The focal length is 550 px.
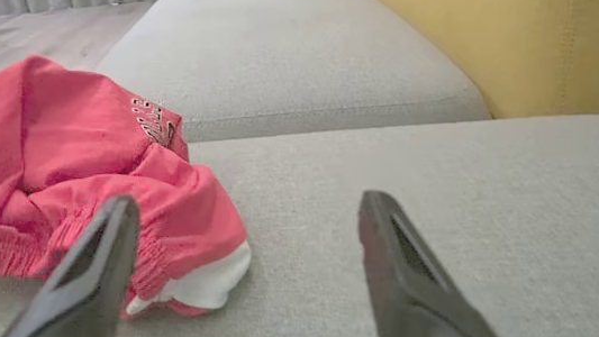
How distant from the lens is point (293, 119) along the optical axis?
2.178 feet

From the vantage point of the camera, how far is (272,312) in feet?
0.879

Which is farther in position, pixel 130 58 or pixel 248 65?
pixel 130 58

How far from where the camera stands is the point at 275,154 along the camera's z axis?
441 millimetres

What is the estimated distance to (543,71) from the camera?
64.7cm

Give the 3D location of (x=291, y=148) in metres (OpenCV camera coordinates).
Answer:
(-0.007, -0.016, 0.450)

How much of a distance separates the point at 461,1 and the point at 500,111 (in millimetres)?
200

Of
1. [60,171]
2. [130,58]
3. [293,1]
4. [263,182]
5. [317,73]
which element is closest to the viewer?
[60,171]

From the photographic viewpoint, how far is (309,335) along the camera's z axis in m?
0.255

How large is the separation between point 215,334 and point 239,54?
56.7 cm

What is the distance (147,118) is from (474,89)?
0.478 metres

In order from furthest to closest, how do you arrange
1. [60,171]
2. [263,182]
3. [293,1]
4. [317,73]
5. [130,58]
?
[293,1] > [130,58] > [317,73] > [263,182] > [60,171]

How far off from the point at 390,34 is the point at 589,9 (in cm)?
32.1

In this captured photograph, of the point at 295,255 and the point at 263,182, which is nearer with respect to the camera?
the point at 295,255

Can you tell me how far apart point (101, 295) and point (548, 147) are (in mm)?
416

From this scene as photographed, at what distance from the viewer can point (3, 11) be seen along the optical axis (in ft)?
11.741

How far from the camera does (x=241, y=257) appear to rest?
281 millimetres

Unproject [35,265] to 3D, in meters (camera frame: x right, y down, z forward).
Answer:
(-0.133, 0.049, 0.268)

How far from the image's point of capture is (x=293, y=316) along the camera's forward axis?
0.875ft

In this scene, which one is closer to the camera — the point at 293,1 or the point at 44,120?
the point at 44,120

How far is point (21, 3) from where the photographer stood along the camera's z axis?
3577mm

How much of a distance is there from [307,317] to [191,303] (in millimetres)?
55

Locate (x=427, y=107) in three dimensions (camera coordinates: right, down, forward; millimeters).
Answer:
(152, -73, 685)
